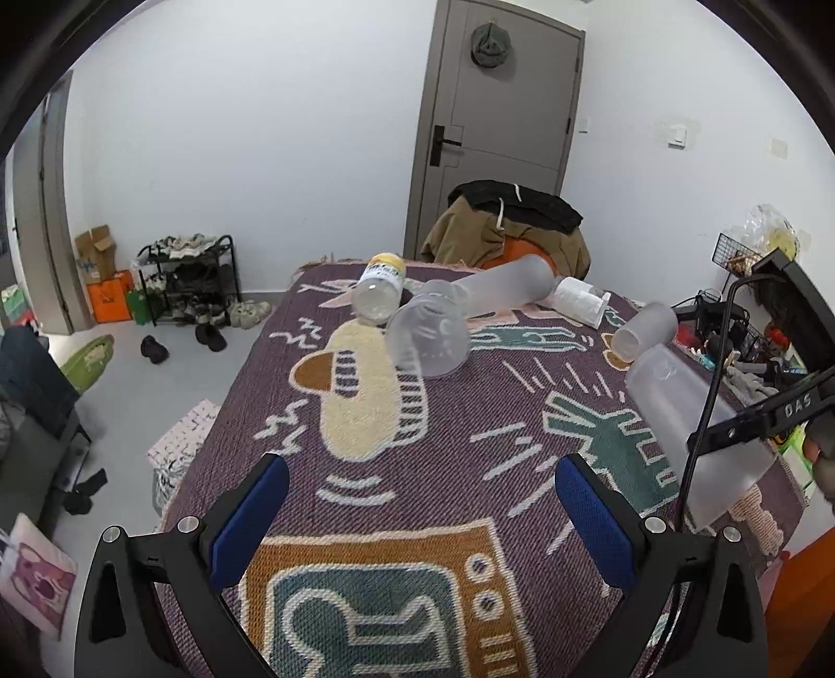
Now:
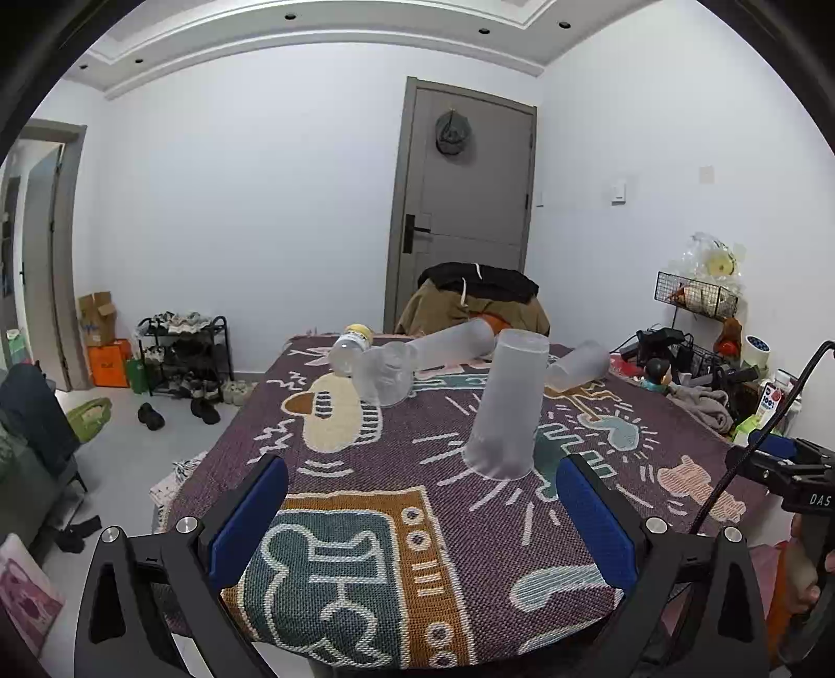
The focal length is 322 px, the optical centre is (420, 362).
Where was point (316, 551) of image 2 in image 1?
[357, 630]
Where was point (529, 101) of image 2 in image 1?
[576, 25]
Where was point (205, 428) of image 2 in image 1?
[211, 356]
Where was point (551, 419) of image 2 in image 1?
[622, 402]
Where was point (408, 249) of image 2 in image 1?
[436, 162]
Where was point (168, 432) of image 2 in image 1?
[173, 364]
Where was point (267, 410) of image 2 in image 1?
[270, 385]
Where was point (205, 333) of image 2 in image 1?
[210, 255]
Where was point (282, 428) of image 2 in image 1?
[292, 416]
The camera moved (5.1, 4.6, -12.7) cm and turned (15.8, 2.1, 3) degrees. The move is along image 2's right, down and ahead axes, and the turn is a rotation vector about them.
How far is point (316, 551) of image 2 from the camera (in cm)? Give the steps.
Same point in image 1: (357, 630)
Lens distortion: too large to triangulate
Estimated depth ~ 21.9 cm
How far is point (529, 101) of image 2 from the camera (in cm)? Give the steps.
Same point in image 1: (576, 25)
Lens distortion: too large to triangulate
Estimated depth ~ 153.3 cm
